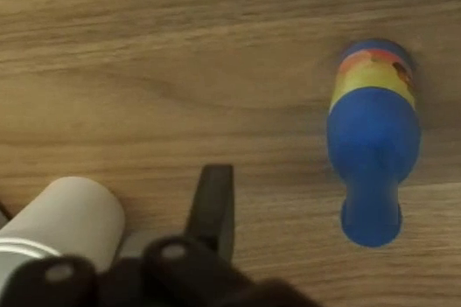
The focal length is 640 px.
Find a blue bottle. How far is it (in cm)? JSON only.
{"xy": [373, 131], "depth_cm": 20.4}
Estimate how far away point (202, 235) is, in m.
0.123
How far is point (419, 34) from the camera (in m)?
0.267
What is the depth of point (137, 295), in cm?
11.1
